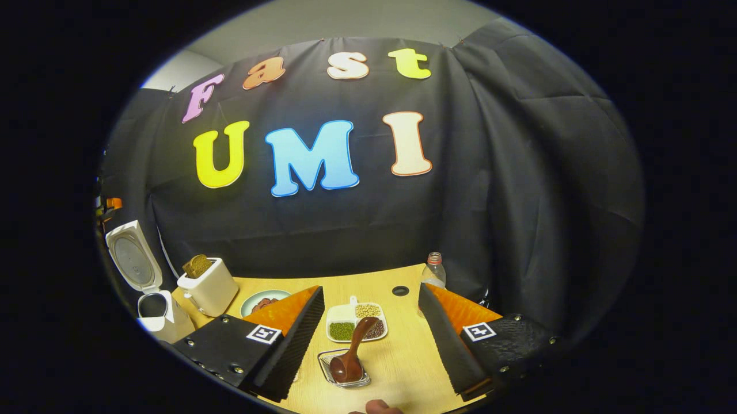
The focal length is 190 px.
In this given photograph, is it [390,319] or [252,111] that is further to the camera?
[252,111]

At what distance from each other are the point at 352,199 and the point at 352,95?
504mm

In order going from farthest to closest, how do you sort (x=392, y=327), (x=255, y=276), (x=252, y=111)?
(x=255, y=276), (x=252, y=111), (x=392, y=327)

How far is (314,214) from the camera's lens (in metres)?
0.69

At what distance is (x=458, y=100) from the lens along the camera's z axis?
63.0cm

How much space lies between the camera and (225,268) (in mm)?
509

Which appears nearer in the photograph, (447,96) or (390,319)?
(390,319)

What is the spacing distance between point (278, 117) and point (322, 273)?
0.78 meters

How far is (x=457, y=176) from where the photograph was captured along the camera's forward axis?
2.264 feet

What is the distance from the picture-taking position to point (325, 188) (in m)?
0.68

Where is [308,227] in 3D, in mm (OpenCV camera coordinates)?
(-242, 77, 697)

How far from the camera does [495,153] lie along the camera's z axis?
1.893ft

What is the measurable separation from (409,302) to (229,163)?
91.0 cm

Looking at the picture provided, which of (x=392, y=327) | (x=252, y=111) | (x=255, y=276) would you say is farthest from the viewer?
(x=255, y=276)

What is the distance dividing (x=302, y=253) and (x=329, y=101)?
2.378ft

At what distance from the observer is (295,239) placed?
2.293ft

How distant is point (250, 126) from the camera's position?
59.4 cm

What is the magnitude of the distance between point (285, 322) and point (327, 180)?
641mm

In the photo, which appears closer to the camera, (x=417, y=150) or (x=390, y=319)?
(x=390, y=319)

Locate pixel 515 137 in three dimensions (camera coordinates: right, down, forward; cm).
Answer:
(59.7, -33.7, 52.3)

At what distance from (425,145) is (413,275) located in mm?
577

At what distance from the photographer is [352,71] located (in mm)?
610

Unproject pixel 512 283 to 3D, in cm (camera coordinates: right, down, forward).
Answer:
(55.1, 32.0, 49.9)
